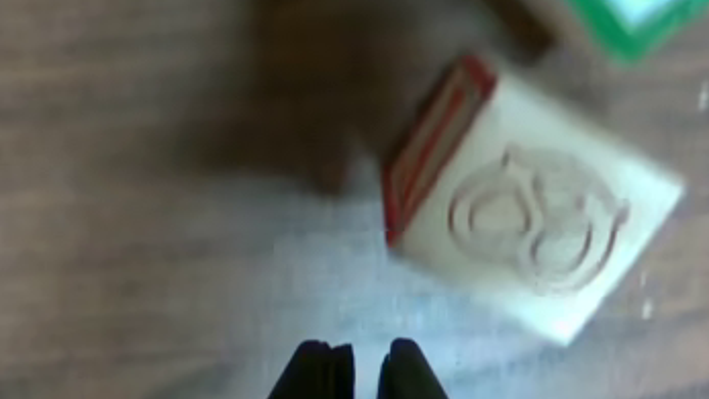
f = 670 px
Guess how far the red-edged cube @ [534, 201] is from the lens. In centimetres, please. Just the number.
9.1

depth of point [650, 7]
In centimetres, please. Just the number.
8.1

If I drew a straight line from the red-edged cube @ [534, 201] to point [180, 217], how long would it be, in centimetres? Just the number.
6.7

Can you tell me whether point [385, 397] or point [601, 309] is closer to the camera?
point [385, 397]

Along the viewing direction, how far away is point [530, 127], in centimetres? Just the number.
8.7

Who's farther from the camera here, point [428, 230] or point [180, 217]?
point [180, 217]

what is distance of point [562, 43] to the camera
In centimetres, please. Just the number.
11.2

